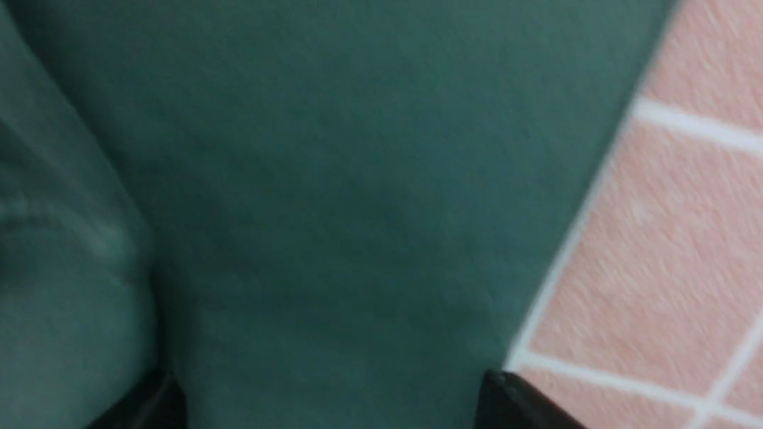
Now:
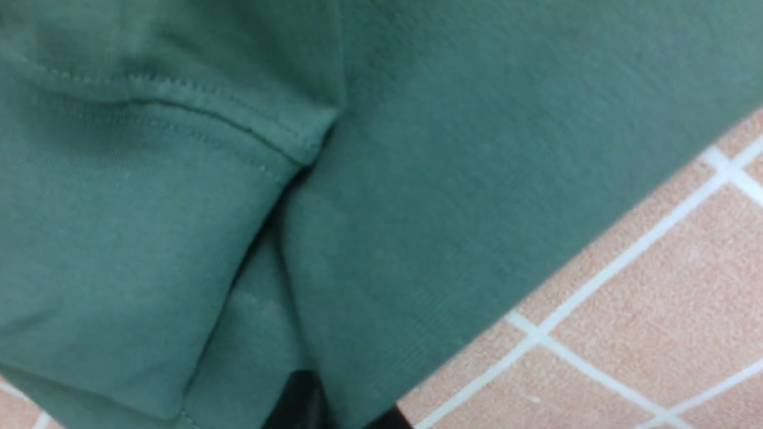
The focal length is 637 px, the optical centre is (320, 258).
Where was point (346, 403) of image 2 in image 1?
on the gripper
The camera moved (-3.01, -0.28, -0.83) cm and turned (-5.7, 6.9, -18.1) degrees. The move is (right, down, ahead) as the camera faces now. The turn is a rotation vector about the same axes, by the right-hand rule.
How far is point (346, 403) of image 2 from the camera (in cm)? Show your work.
Match in image 1: it moves with the camera, so can't triangulate
Depth ≈ 10.3 cm
